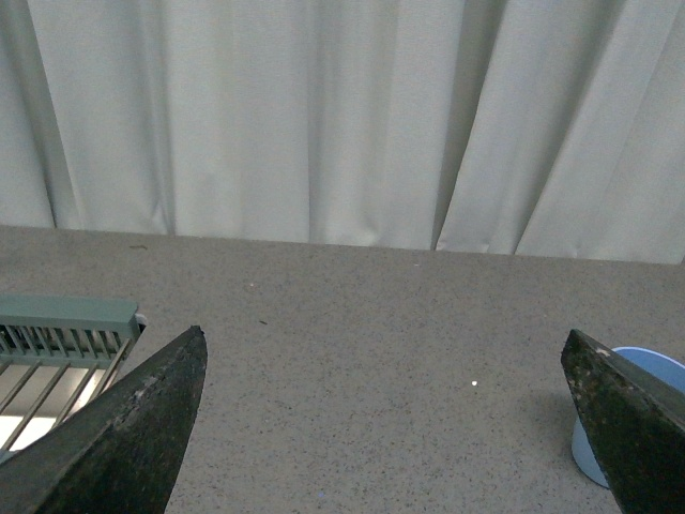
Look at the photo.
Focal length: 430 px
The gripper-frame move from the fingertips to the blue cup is 257 millimetres to the right, 184 millimetres down and 183 millimetres forward.
